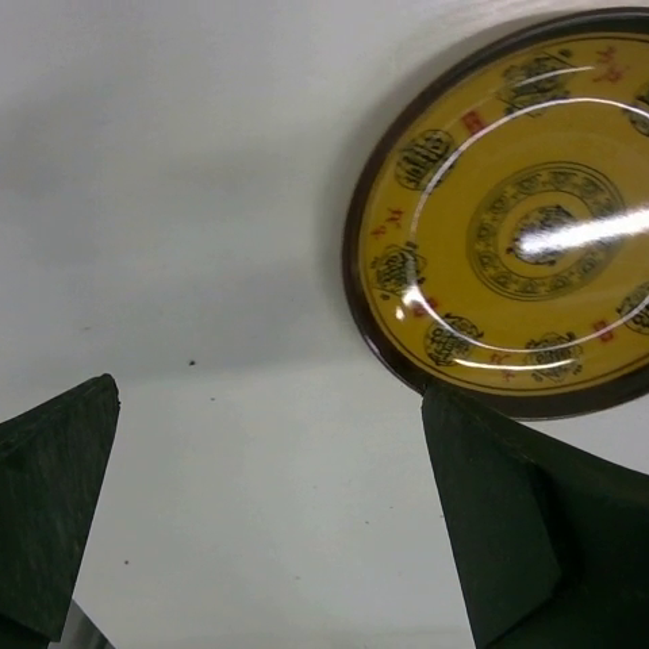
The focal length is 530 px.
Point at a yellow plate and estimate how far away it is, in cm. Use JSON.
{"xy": [533, 250], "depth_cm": 19.8}
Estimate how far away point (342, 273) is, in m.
0.20
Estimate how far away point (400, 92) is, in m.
0.18
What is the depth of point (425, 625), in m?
0.35
